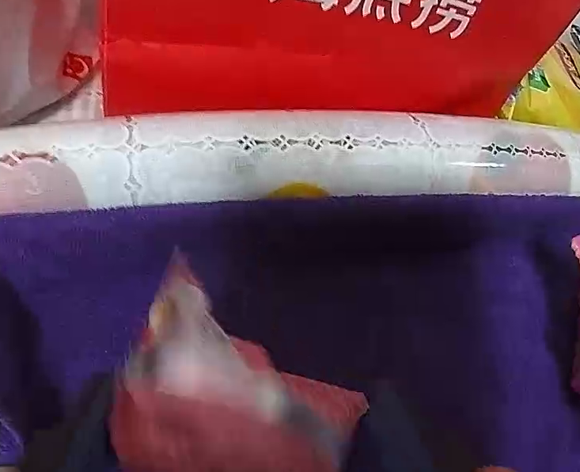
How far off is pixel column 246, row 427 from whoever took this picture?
The depth is 4.4 inches.
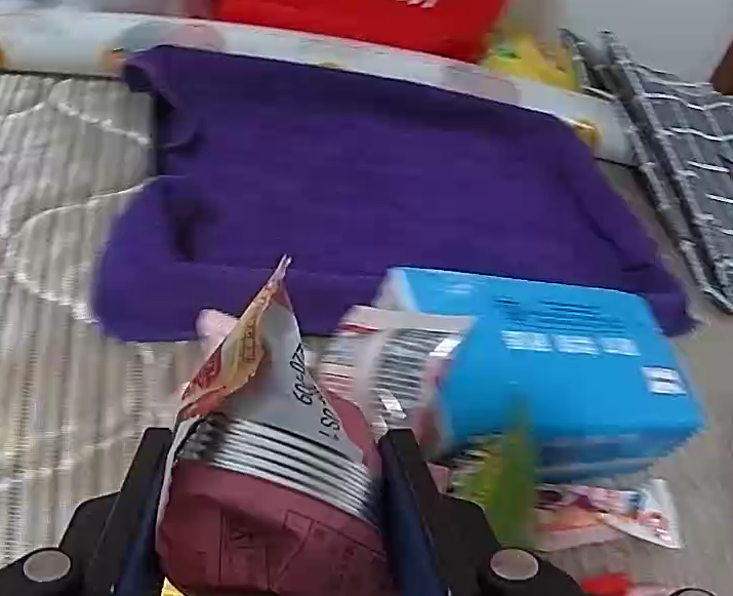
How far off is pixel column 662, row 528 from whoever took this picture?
The depth is 11.0 inches.
